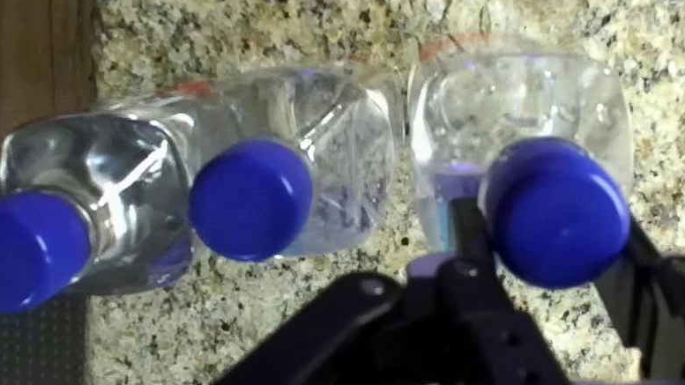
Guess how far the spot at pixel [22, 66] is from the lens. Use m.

Depth: 1.272 m.

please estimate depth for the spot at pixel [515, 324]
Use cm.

Depth: 9.9 cm.

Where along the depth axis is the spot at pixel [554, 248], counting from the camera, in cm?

Depth: 13.5 cm.

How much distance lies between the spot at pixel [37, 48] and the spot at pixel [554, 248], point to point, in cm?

130.2 cm

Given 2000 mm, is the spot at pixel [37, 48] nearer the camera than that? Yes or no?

yes

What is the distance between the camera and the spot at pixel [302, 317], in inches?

Roughly 4.4 in from the viewpoint.

